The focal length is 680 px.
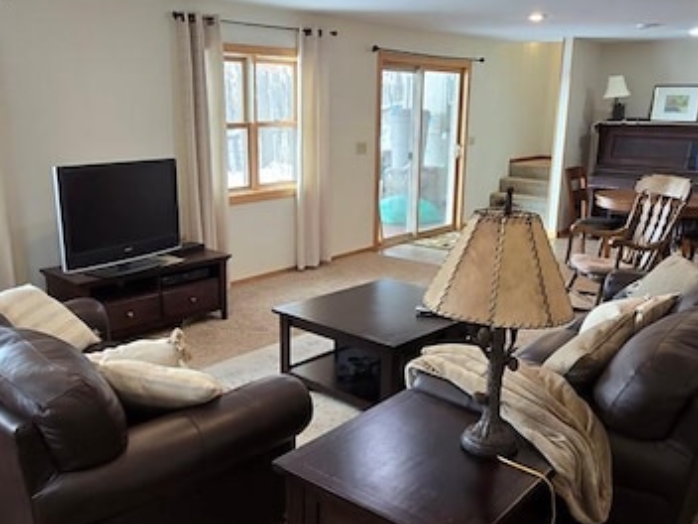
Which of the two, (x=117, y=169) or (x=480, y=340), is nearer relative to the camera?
(x=480, y=340)

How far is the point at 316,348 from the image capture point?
13.6ft

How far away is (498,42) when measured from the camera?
8.03m

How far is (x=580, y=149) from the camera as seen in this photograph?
816 cm

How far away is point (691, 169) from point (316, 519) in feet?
23.1

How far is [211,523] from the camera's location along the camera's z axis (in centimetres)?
204

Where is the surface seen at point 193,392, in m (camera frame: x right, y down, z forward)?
(-0.47, 0.39, 2.00)

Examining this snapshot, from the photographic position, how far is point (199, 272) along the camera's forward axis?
4.59m

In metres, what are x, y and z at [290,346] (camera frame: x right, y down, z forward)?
(-0.34, 0.49, 3.88)

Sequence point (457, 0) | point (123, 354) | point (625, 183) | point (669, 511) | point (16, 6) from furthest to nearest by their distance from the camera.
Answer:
point (625, 183)
point (457, 0)
point (16, 6)
point (123, 354)
point (669, 511)

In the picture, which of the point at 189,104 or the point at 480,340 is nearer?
the point at 480,340

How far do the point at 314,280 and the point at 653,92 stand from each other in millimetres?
4751

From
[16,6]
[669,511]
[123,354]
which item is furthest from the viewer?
[16,6]

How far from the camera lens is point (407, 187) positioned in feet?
24.2

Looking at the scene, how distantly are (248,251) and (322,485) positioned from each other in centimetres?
419

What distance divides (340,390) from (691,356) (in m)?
1.73

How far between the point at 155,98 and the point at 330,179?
1946 millimetres

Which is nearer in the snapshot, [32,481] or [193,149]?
[32,481]

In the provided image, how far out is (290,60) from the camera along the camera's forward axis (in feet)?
18.9

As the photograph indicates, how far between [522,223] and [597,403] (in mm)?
788

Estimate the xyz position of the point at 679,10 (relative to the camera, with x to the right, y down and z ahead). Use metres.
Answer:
(2.45, -1.85, 5.22)

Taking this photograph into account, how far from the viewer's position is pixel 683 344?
203cm

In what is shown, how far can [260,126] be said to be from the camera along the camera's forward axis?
5.69 metres
